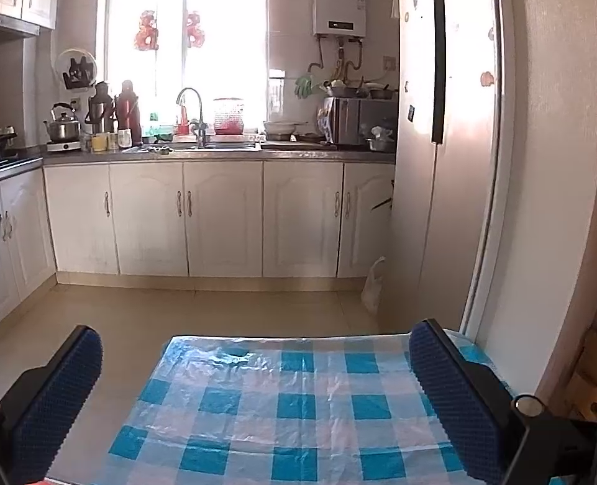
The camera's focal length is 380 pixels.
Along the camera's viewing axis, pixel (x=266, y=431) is 46.6 cm out.
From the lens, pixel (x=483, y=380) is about 8.6 cm away.
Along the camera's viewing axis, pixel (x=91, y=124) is 200.5 cm out.
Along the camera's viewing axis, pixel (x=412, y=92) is 131.7 cm out.
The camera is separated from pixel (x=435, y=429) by 46.9 cm.
